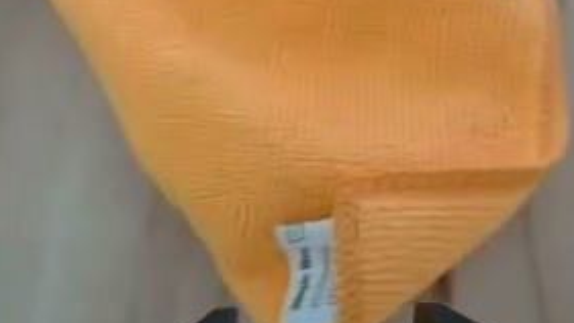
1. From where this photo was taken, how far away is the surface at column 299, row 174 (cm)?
About 14.1cm
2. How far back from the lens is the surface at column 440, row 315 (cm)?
About 10.0cm
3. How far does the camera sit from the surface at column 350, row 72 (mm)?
About 150mm
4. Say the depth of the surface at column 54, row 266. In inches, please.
About 6.2in
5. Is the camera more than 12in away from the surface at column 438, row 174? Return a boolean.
False
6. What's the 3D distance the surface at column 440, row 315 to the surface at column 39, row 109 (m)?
About 0.117m
